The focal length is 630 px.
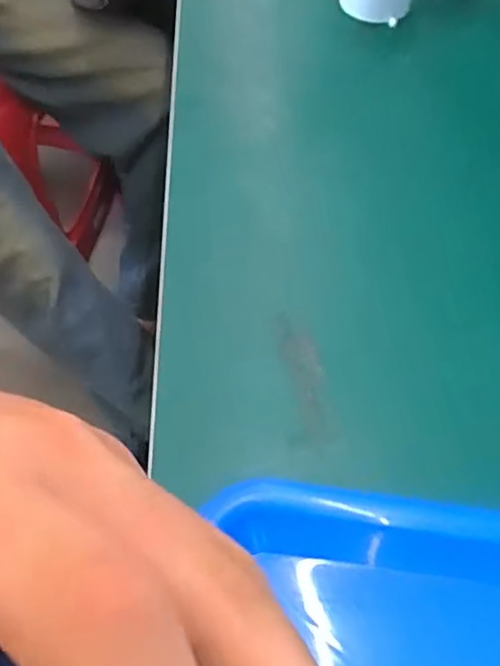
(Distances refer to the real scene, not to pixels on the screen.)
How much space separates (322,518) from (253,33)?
0.37m

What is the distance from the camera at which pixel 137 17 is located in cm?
75.1

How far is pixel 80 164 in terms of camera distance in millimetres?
1306

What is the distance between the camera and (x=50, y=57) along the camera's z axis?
0.78 meters

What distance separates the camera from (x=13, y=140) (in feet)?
2.89

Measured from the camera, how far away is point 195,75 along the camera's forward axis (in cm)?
42.4

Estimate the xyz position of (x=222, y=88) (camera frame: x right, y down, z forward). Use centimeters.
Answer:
(-1.9, -17.2, 43.2)

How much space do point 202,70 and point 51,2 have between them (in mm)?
462

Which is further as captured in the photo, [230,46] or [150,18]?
[150,18]

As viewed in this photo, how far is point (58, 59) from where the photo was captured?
0.78 m

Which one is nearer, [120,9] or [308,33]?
[308,33]

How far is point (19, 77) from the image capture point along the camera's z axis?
0.80 m

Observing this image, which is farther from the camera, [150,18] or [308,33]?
[150,18]

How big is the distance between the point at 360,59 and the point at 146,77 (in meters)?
0.43

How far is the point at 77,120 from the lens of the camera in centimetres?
84.3

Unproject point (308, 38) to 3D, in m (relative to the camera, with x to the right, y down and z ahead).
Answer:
(0.043, -0.219, 0.456)

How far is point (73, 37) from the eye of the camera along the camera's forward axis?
2.537 ft

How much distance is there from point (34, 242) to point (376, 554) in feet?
2.21

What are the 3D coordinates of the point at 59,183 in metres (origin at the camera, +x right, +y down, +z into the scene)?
(-0.420, -0.331, 1.352)

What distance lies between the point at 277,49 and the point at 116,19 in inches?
15.89

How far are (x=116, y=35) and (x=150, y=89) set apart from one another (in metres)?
0.08
